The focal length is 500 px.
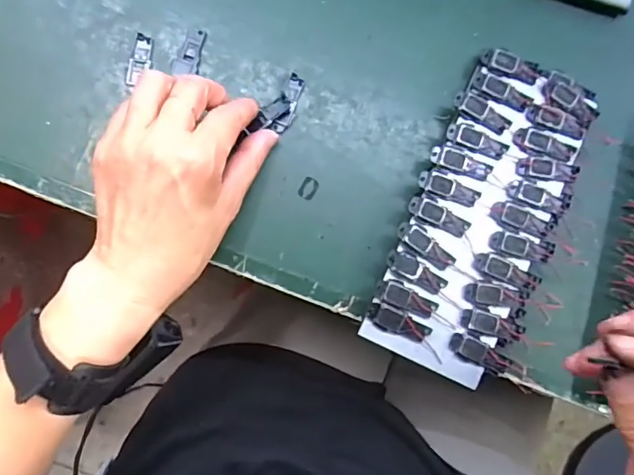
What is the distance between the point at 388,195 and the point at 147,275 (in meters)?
0.160

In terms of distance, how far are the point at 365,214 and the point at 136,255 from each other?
0.484 feet

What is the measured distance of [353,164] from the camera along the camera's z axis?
1.100 feet

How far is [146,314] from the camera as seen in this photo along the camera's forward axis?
275mm

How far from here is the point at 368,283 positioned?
331 mm

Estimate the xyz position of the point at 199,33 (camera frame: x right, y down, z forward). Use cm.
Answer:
(-7.7, -13.5, 33.0)

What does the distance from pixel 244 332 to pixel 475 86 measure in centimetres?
29.0

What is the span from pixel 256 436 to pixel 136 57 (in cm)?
27.9

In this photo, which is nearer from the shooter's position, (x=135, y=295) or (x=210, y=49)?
(x=135, y=295)

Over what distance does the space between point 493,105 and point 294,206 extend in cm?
14.4

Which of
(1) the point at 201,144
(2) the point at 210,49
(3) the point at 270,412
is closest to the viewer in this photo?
(1) the point at 201,144

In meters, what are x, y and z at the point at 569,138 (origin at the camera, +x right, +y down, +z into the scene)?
(0.163, -0.064, 0.331)

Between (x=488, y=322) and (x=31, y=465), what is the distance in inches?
11.05

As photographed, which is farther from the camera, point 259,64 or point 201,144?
point 259,64

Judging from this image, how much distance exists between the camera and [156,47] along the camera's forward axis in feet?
1.072

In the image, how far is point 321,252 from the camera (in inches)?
13.06

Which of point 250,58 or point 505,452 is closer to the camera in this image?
point 250,58

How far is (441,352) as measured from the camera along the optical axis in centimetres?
31.6

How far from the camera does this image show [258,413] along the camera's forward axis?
388 millimetres

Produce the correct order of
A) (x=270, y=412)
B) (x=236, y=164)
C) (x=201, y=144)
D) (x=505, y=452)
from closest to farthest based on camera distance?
(x=201, y=144), (x=236, y=164), (x=270, y=412), (x=505, y=452)

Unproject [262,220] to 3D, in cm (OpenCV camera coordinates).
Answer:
(-3.6, -1.1, 32.8)

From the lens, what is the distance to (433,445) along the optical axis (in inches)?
17.66

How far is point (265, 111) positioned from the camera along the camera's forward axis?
1.080ft
